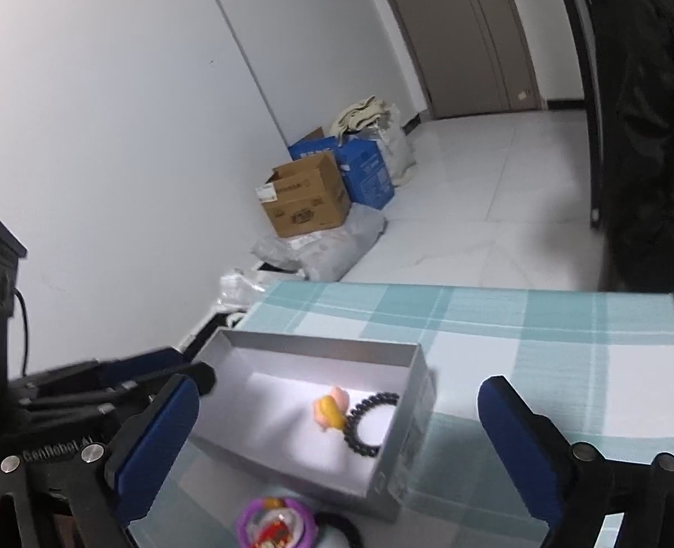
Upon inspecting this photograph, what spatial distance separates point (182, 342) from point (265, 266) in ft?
1.35

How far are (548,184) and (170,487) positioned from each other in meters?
1.43

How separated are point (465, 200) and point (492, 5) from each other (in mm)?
1499

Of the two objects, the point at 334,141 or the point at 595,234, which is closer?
the point at 595,234

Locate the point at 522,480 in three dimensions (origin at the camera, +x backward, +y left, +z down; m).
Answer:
(-0.068, -0.048, 0.053)

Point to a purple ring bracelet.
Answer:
(275, 530)

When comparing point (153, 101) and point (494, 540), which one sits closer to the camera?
point (494, 540)

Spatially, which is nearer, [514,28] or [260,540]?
[260,540]

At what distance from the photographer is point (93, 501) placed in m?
0.04

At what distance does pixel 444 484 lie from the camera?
0.17 metres

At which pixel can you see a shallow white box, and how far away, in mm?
[403,455], 169 mm

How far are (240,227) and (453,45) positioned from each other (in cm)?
188.4

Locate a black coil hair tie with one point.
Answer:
(359, 427)

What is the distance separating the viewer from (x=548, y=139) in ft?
4.73

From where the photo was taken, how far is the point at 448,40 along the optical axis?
1832mm

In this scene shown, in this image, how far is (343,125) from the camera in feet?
4.49

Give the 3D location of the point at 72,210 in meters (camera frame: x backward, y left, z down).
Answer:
(-0.725, 0.727, -0.177)

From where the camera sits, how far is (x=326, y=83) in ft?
4.95

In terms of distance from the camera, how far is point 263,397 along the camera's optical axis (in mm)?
285

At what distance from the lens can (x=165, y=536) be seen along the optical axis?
188 millimetres
